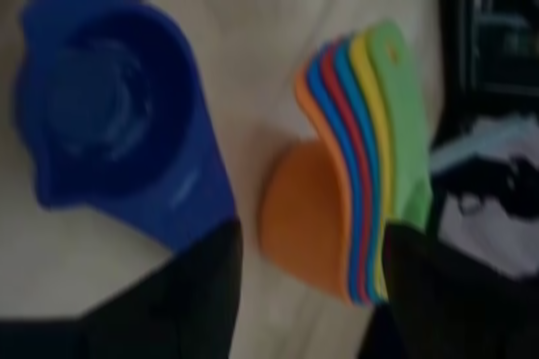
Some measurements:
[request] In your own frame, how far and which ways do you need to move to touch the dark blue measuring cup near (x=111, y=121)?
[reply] 5.9 cm left, 2.4 cm up, 2.5 cm forward.
